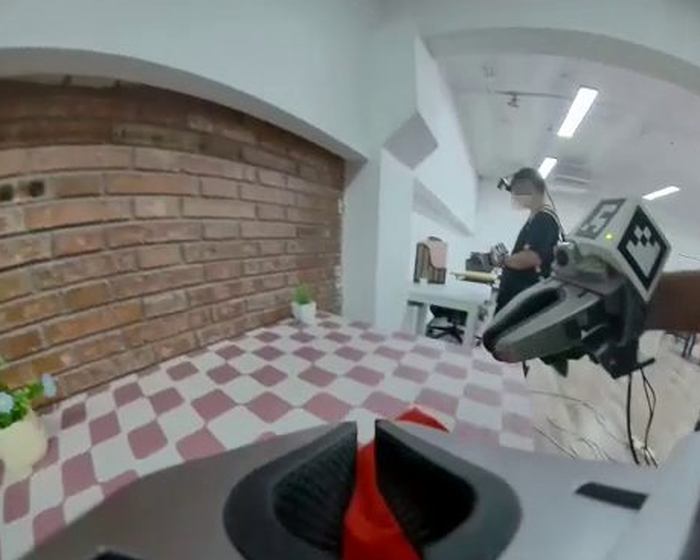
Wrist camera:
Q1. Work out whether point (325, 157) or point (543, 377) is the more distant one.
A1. point (543, 377)

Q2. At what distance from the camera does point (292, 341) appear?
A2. 0.674 metres

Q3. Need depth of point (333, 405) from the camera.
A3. 0.396 metres

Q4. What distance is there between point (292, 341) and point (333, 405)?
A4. 0.317 metres

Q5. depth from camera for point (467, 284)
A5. 1.893 metres

